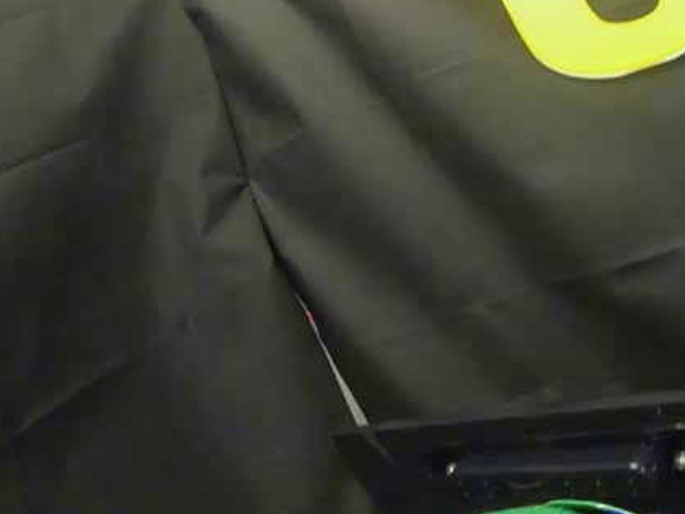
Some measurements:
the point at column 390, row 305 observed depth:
0.78 m
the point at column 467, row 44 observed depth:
0.69 m
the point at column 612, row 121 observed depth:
0.61 m
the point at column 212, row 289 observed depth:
0.78 m
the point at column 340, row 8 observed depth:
0.76 m
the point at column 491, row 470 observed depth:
0.27 m
